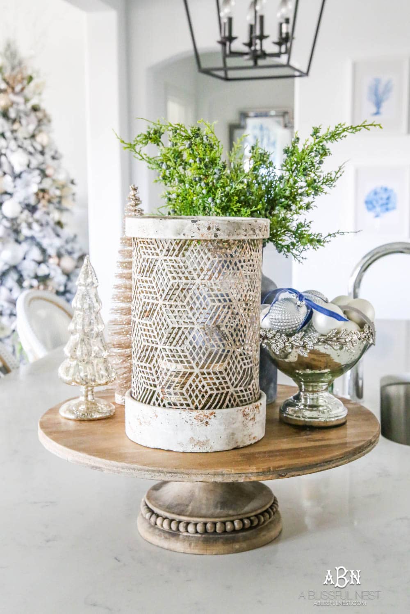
Operator: What's nearer the camera in this picture, the green juniper sprig or the white ceramic lantern?
Robot: The white ceramic lantern.
Operator: Tell me if the mercury glass footed bowl would slide into a 0.062 m opening without touching the sides. True or false?
Robot: False.
Operator: Does the white ceramic lantern measure less than 0.08 m from side to side? True or false?
Robot: False.
Operator: Estimate how far from the lens the blue velvet ribbon is. (in m)
Robot: 1.38 m.
Operator: The white ceramic lantern: how long? (in m)
Robot: 0.29 m.
Operator: Estimate how far from the lens the mercury glass footed bowl is. (in m)
Robot: 1.42 m.
